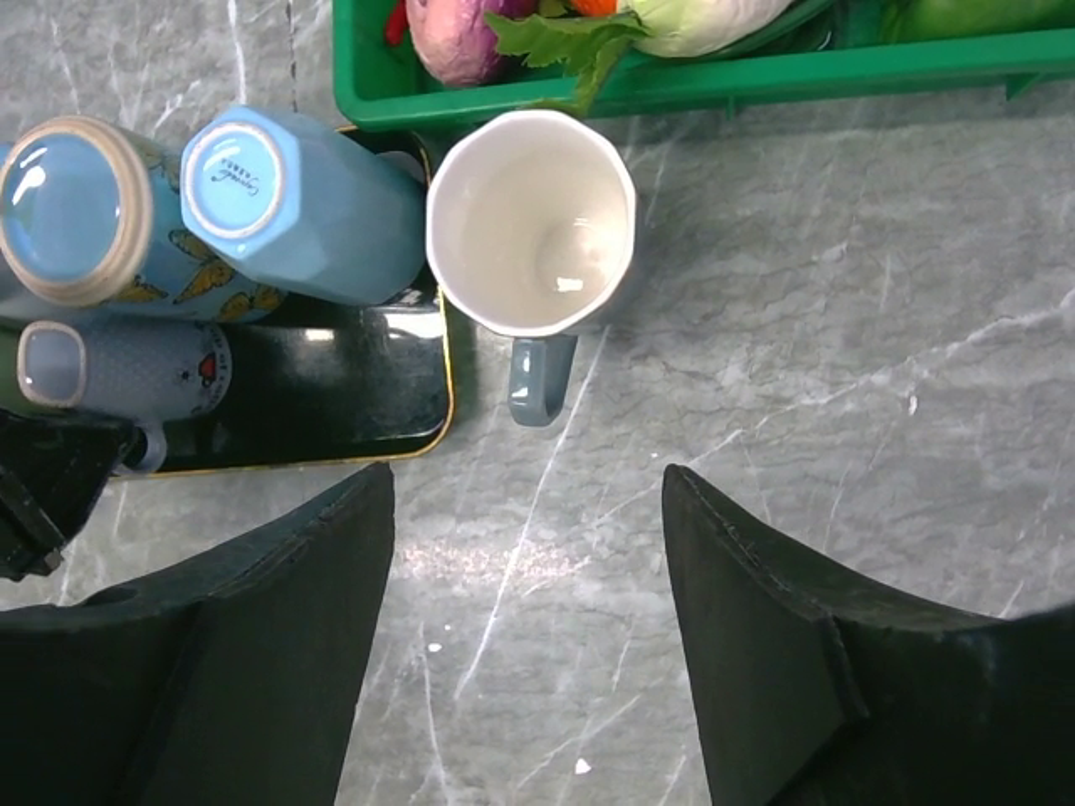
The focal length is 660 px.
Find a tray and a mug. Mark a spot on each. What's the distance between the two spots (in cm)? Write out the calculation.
Tray: at (333, 382), depth ≈ 38.9 cm
Mug: at (94, 234), depth ≈ 28.1 cm
Gap in the image plane ≈ 9.1 cm
Depth gap = 38.9 − 28.1 = 10.8 cm
Straight-line distance = √(gap in the image plane² + depth gap²) = √(9.1² + 10.8²) = 14.1 cm
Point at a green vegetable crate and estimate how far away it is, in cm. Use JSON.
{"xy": [830, 57], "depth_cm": 26.5}
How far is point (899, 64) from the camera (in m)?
0.260
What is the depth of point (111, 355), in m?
0.333
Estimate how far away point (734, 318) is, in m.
0.339
